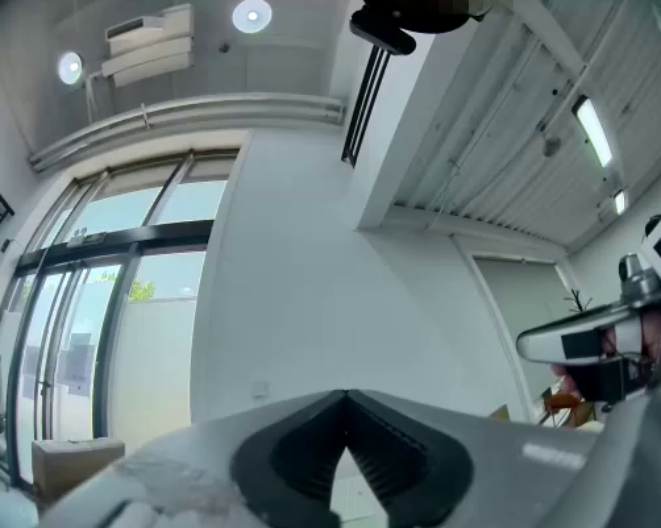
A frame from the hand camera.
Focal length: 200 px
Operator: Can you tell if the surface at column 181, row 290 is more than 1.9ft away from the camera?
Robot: Yes.
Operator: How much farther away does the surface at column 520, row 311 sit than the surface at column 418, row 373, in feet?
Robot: ~2.4ft.
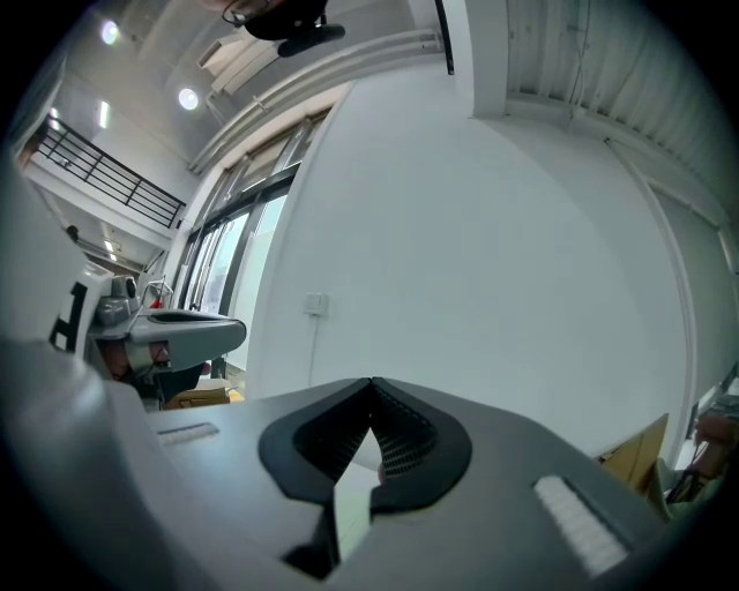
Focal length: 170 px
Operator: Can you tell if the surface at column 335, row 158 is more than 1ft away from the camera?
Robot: Yes.
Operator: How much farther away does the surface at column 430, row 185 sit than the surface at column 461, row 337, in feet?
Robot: ~0.6ft.
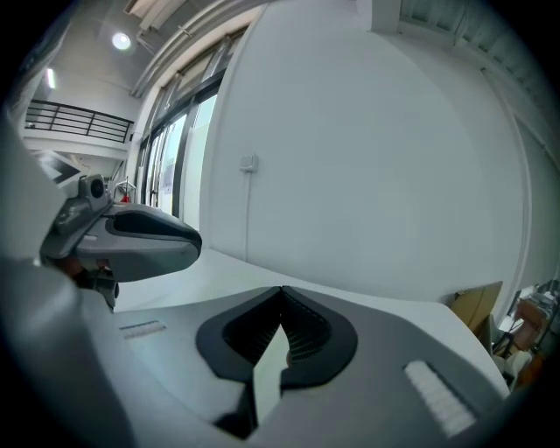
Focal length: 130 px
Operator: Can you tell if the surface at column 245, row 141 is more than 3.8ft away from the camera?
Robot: No.
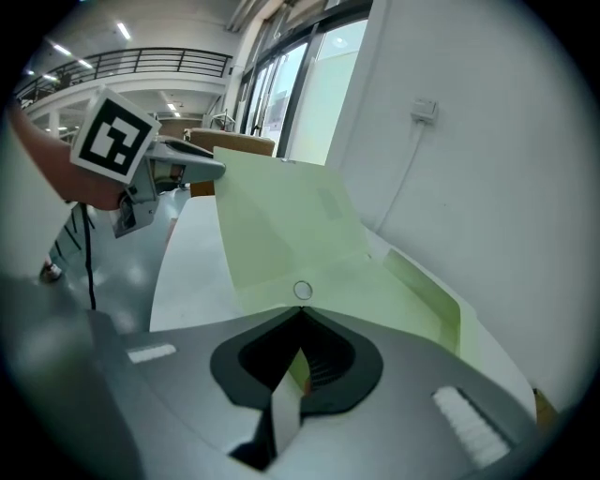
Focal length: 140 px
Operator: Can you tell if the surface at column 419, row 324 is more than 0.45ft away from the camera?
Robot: Yes.
